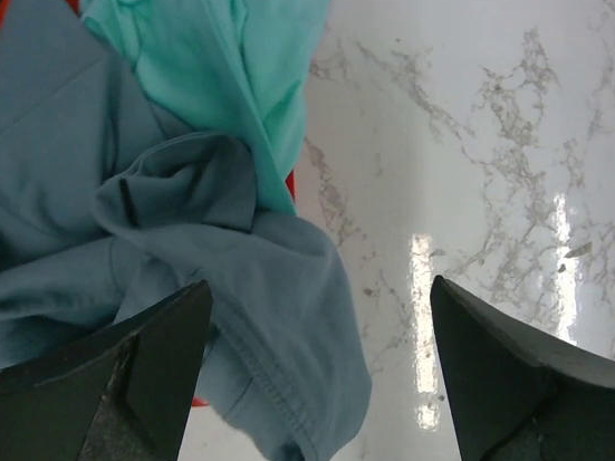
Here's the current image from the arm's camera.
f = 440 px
Please find the distance between the blue-grey cloth near <99, 205> and the gripper's fingertips. In inches, please. Roughly is fine. Estimated at 6 in.
From the tips of the fingers, how far is it to the teal shirt near <217, 40> (inches)? Roughly is fine. Looks like 6 in.
